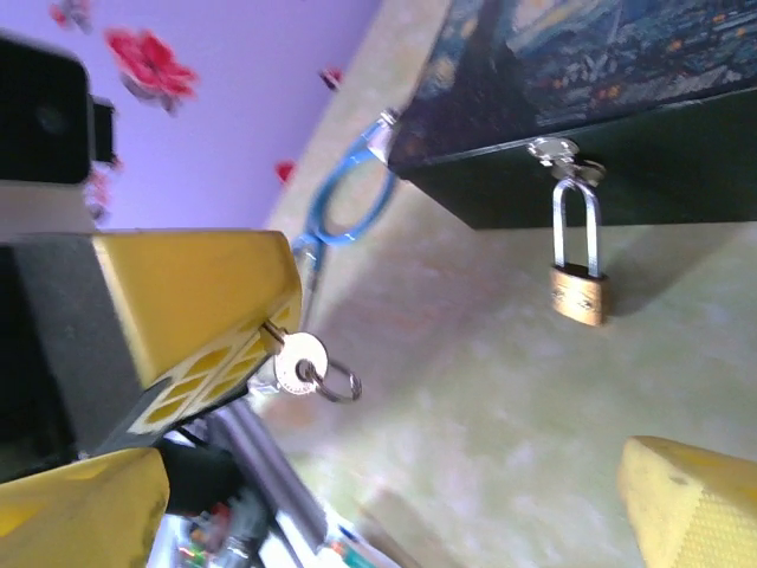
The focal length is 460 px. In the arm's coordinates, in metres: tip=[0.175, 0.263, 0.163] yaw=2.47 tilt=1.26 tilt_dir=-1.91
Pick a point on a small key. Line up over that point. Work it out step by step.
Small key: pixel (301, 349)
Spot straight below the gripper: (678, 549)
Gap right in the picture ≈ -0.017 m
Gap up in the picture ≈ 0.029 m
Picture right, in the arm's axes = (cos(yaw), sin(yaw)) = (cos(2.47), sin(2.47)) = (-0.783, 0.622)
Picture up, in the arm's axes = (-sin(yaw), cos(yaw)) = (-0.622, -0.783)
Move = gap right × picture right + gap up × picture up = -0.017 × (-0.783, 0.622) + 0.029 × (-0.622, -0.783) = (-0.005, -0.033) m
Goal = tip + move = (0.175, 0.263) + (-0.005, -0.033) = (0.170, 0.230) m
Distance to move = √((-0.005)² + (-0.033)²) = 0.033 m
Already lined up (within 0.02 m)? 0.033 ≥ 0.02, so no
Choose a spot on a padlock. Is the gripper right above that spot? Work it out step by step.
Padlock: pixel (580, 286)
Spot straight below the gripper: (678, 549)
Gap right in the picture ≈ 0.008 m (measured in the arm's xy plane; from this camera angle, the point appears left of the landing spot)
Gap up in the picture ≈ 0.109 m
Picture right, in the arm's axes = (cos(yaw), sin(yaw)) = (cos(2.47), sin(2.47)) = (-0.783, 0.622)
Picture up, in the arm's axes = (-sin(yaw), cos(yaw)) = (-0.622, -0.783)
Move = gap right × picture right + gap up × picture up = 0.008 × (-0.783, 0.622) + 0.109 × (-0.622, -0.783) = (-0.074, -0.080) m
Goal = tip + move = (0.175, 0.263) + (-0.074, -0.080) = (0.101, 0.183) m
Distance to move = √((-0.074)² + (-0.080)²) = 0.109 m
Lined up (within 0.02 m)? 0.109 ≥ 0.02, so no
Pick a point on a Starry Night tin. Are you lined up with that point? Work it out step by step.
Starry Night tin: pixel (642, 82)
Spot straight below the gripper: (678, 549)
Gap right in the picture ≈ 0.074 m (measured in the arm's xy plane; from this camera angle, the point appears left of the landing spot)
Gap up in the picture ≈ 0.133 m
Picture right, in the arm's axes = (cos(yaw), sin(yaw)) = (cos(2.47), sin(2.47)) = (-0.783, 0.622)
Picture up, in the arm's axes = (-sin(yaw), cos(yaw)) = (-0.622, -0.783)
Move = gap right × picture right + gap up × picture up = 0.074 × (-0.783, 0.622) + 0.133 × (-0.622, -0.783) = (-0.141, -0.058) m
Goal = tip + move = (0.175, 0.263) + (-0.141, -0.058) = (0.034, 0.205) m
Distance to move = √((-0.141)² + (-0.058)²) = 0.152 m
Lined up (within 0.02 m)? 0.152 ≥ 0.02, so no
